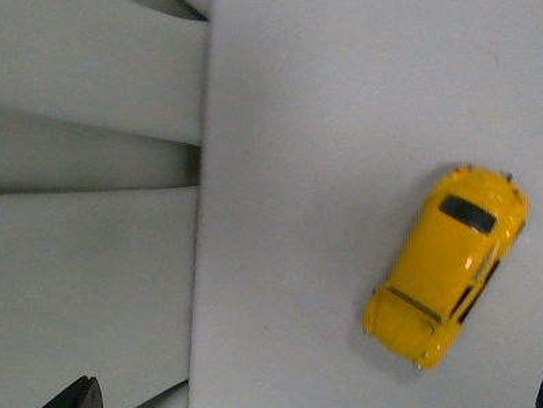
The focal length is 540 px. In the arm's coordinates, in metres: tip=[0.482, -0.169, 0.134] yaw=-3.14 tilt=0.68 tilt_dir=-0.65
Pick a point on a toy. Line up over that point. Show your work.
Toy: at (469, 225)
Where the gripper would land: (481, 275)
Gap right in the image ≈ -0.006 m
Gap up in the image ≈ 0.023 m
Image right, in the arm's axes = (cos(yaw), sin(yaw)) = (cos(-3.14), sin(-3.14)) = (-1.000, -0.002)
Image up, in the arm's axes = (-sin(yaw), cos(yaw)) = (0.002, -1.000)
Move = gap right · image right + gap up · image up = -0.006 · (-1.000, -0.002) + 0.023 · (0.002, -1.000) = (0.006, -0.023) m
New position = tip + move = (0.482, -0.169) + (0.006, -0.023) = (0.488, -0.192) m
Distance to move = √(0.006² + (-0.023)²) = 0.024 m
Lined up before the move (within 0.02 m)? 0.024 ≥ 0.02, so no
